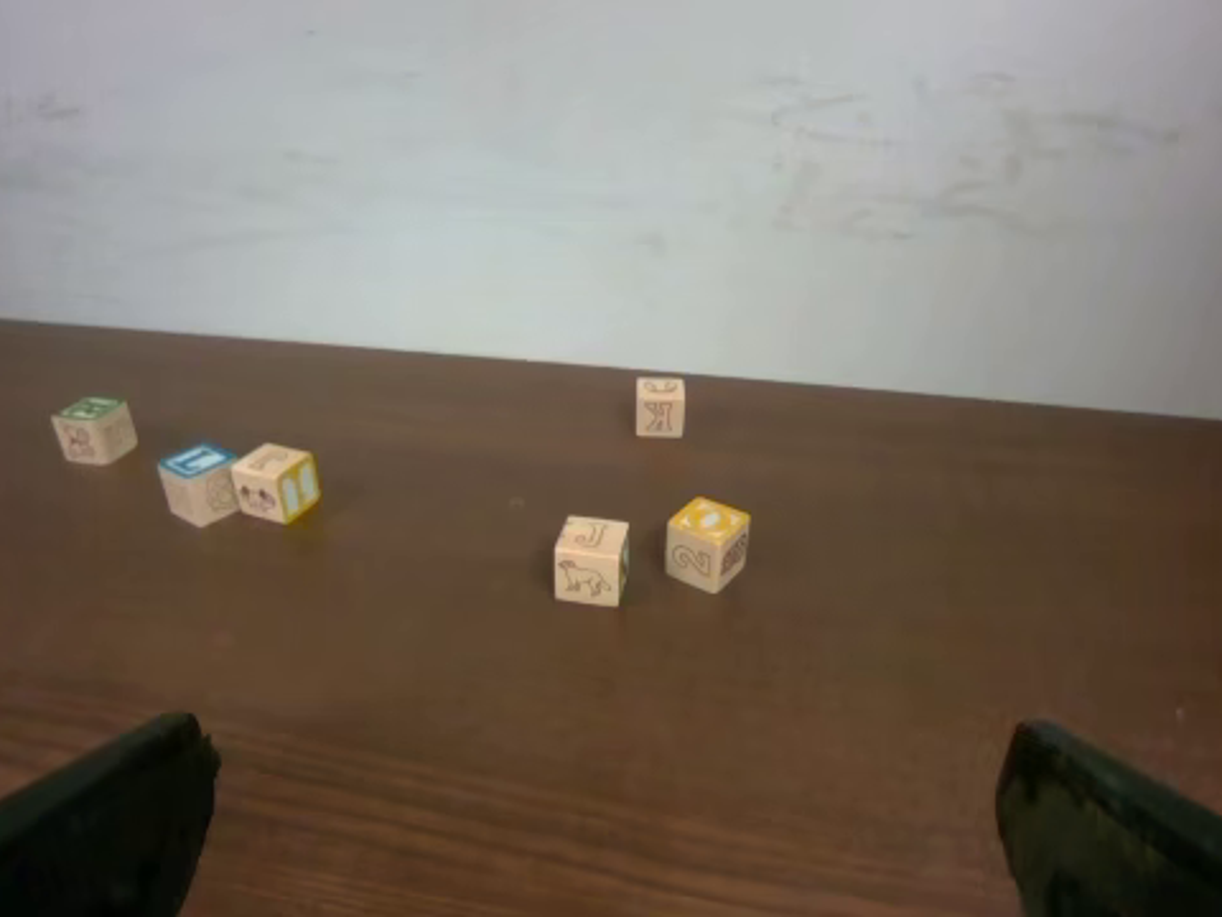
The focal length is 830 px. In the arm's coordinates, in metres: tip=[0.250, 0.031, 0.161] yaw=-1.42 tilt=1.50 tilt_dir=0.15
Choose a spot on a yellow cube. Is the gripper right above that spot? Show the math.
Yellow cube: pixel (709, 541)
Where the gripper would land: below the picture
Gap right in the picture: about 0.050 m
Gap up in the picture: about 0.257 m
Picture right, in the arm's axes = (cos(yaw), sin(yaw)) = (cos(-1.42), sin(-1.42)) = (0.150, -0.989)
Picture up, in the arm's axes = (-sin(yaw), cos(yaw)) = (0.989, 0.150)
Move = gap right * picture right + gap up * picture up = 0.050 * (0.150, -0.989) + 0.257 * (0.989, 0.150) = (0.262, -0.011) m
Goal = tip + move = (0.250, 0.031) + (0.262, -0.011) = (0.512, 0.020) m
Length of the move = sqrt(0.262^2 + (-0.011)^2) = 0.262 m
Lined up (within 0.02 m)? 0.262 >= 0.02, so no
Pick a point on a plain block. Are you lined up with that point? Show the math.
Plain block: pixel (589, 561)
Where the gripper would land: below the picture
Gap right in the picture: about -0.006 m
Gap up in the picture: about 0.244 m
Picture right, in the arm's axes = (cos(yaw), sin(yaw)) = (cos(-1.42), sin(-1.42)) = (0.150, -0.989)
Picture up, in the arm's axes = (-sin(yaw), cos(yaw)) = (0.989, 0.150)
Move = gap right * picture right + gap up * picture up = -0.006 * (0.150, -0.989) + 0.244 * (0.989, 0.150) = (0.240, 0.043) m
Goal = tip + move = (0.250, 0.031) + (0.240, 0.043) = (0.490, 0.074) m
Length of the move = sqrt(0.240^2 + 0.043^2) = 0.244 m
Lined up (within 0.02 m)? 0.244 >= 0.02, so no
